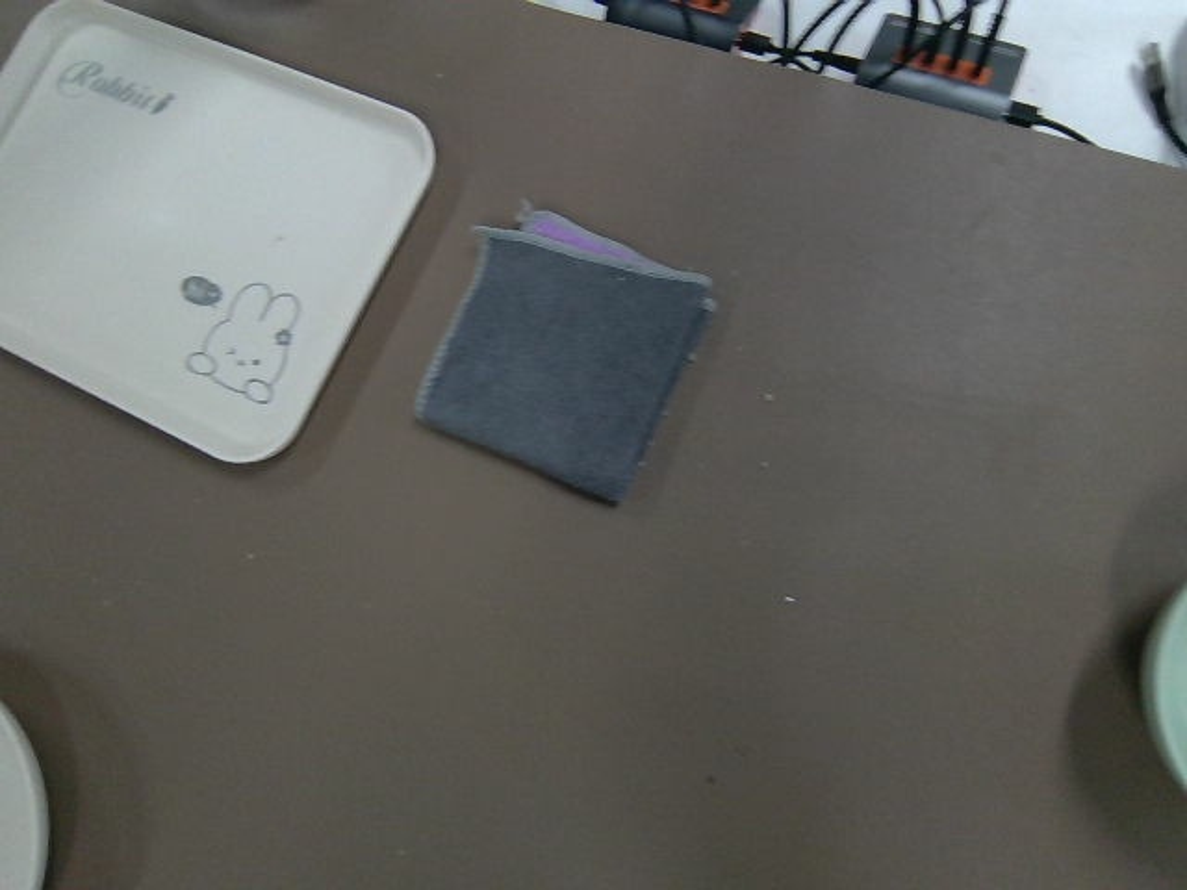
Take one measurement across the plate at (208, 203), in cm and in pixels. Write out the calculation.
True span ≈ 22.6 cm
Edge pixels: (83, 388), (249, 57)
Span in pixels = √((249 − 83)² + (388 − 57)²) = 370 px
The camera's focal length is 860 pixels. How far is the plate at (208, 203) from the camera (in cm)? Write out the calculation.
Depth = focal length × true span / span in pixels = 860 × 22.6 / 370 = 52.5 cm
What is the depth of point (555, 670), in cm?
42.7
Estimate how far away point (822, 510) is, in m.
0.42
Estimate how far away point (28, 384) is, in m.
0.51
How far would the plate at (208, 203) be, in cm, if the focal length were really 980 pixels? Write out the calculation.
Depth = focal length × true span / span in pixels = 980 × 22.6 / 370 = 59.9 cm
